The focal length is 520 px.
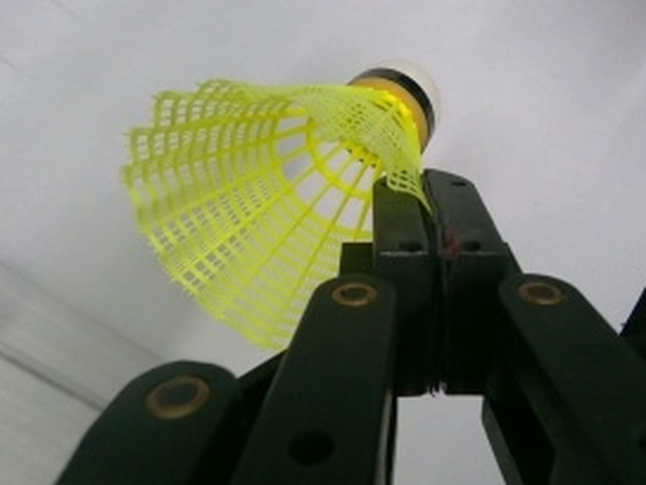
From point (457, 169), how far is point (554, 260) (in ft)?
0.209

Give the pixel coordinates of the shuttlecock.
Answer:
(281, 189)

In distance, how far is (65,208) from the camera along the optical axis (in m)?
0.217

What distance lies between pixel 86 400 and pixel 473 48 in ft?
0.732

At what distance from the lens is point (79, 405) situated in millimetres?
214

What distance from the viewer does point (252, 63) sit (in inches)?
8.88

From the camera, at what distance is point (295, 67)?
227 mm

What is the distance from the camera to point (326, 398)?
2.29 inches

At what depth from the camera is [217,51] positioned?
0.737ft

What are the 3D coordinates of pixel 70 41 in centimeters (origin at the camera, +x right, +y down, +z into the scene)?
(-9.9, -8.0, 22.0)

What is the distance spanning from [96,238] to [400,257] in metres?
0.167

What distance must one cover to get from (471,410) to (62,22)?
23.5 cm

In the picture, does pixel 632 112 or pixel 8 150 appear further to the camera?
pixel 632 112

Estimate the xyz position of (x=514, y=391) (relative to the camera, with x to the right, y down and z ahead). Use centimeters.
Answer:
(2.9, 2.3, 7.5)

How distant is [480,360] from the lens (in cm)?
8.4

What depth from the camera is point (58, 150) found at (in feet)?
0.715

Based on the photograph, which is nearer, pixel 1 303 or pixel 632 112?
pixel 1 303
